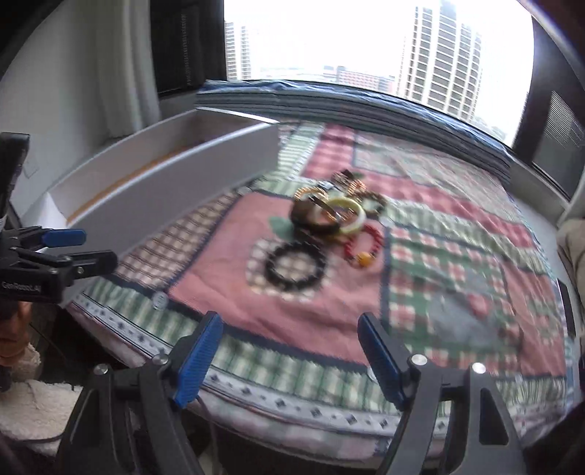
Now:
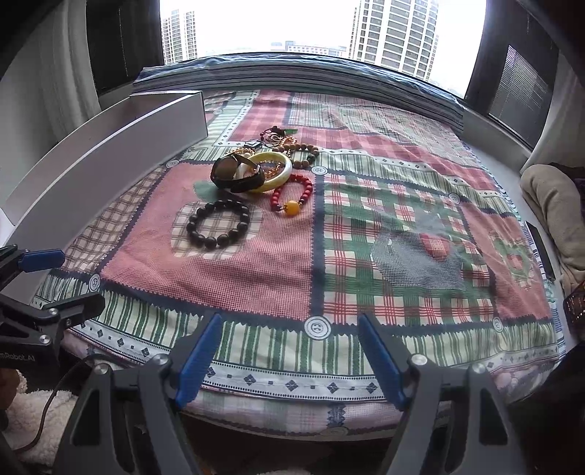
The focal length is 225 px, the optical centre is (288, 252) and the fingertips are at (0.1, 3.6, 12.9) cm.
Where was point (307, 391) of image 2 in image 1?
[363, 425]
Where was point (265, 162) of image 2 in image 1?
[339, 207]
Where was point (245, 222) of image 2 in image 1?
[322, 267]
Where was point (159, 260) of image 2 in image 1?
[235, 292]
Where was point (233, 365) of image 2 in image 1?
[302, 399]
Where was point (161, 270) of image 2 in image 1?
[238, 303]
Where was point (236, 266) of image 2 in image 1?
[313, 311]
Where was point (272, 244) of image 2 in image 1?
[346, 293]
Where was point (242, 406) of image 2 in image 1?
[303, 435]
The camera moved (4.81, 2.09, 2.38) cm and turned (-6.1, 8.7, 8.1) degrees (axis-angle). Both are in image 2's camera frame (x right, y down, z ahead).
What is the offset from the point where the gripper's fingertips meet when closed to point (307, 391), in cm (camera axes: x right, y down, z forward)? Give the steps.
Same point in image 1: (363, 425)
Lens distortion: too large to triangulate
Depth by eye ≈ 15.2 cm
Right of the camera ≈ 1.5 cm
Down from the camera ≈ 10.8 cm
From the fingertips = (right, down, depth) − fingertips = (1.5, 10.8, 15.2) − (0.1, 3.6, 12.9) = (1.4, 7.2, 2.3) cm
Between the fingers? no
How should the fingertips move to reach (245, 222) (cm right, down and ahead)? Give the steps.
Same point in image 1: (322, 267)
Lens distortion: small
With the camera's turn undone = (322, 267) rotated by (6.1, -8.7, -8.1) degrees = (288, 241)
Shift in x = 288 − 245 = 43 px
Pixels from centre = 288 − 288 = 0 px
Depth = (focal length × move right − pixels from centre × move ahead) / shift = (225 × 4.81 − 0 × 2.38) / 43 = (1082.25 − 0) / 43 = 1082.25 / 43 = 25.2 cm
Right of the camera ≈ -4.9 cm
Down from the camera ≈ -3.5 cm
From the fingertips = (right, down, depth) − fingertips = (-4.9, -3.5, 25.2) − (0.1, 3.6, 12.9) = (-5.0, -7.1, 12.3) cm
Between the fingers? no
